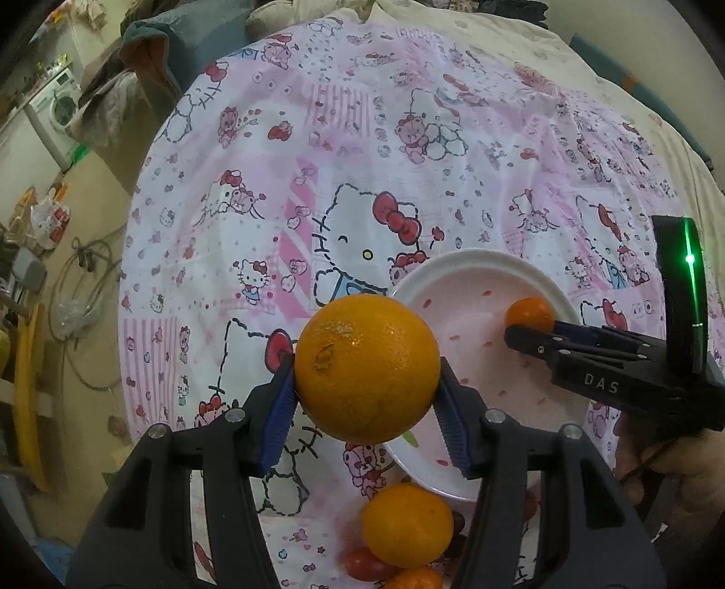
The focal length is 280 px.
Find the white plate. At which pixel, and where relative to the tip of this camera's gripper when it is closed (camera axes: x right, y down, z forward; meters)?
(476, 267), offset (0.095, -0.055, 0.091)

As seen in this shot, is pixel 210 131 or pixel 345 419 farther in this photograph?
pixel 210 131

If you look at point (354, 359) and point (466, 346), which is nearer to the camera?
point (354, 359)

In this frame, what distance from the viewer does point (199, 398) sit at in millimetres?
162

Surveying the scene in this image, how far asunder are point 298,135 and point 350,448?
11.78 inches

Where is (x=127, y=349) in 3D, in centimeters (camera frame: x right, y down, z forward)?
(-21.7, 5.3, 18.3)

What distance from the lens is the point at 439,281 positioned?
21.7cm

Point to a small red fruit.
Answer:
(364, 564)

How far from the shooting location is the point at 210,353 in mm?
173

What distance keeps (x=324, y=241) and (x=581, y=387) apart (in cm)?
21.0

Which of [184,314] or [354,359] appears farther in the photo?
[184,314]

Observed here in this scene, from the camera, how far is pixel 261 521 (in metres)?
0.131

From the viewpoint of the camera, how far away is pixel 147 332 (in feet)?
0.648

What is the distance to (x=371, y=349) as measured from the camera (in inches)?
3.68

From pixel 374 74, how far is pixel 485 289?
35.7 centimetres

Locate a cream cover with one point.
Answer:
(566, 54)

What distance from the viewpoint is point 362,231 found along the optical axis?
0.238 meters

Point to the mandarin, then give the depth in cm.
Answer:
(530,311), 18.6 cm

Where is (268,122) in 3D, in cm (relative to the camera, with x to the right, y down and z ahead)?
(-10.8, -19.1, 26.0)

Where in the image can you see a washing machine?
(56, 107)

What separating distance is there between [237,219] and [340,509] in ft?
0.774

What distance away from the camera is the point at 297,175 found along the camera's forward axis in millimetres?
250
